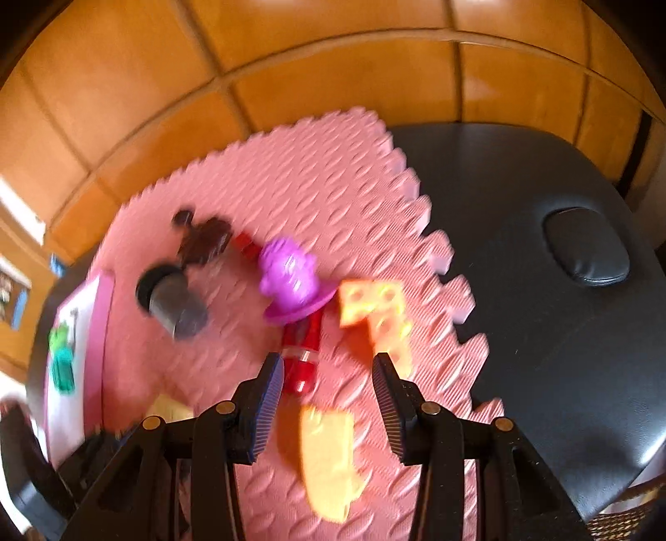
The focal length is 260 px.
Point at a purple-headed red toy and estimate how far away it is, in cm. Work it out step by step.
Location: (290, 280)
Edge pixels: (261, 252), (311, 313)
Size in the image = √((311 - 261)² + (313 - 252)²) = 79 px
Physical size ≈ 5.1 cm
Depth = focal length · physical size / size in the image = 260 · 5.1 / 79 = 16.8 cm
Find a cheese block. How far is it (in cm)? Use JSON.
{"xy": [331, 480], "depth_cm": 10.6}
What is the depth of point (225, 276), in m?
0.234
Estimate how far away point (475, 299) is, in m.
0.176
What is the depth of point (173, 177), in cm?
41.0
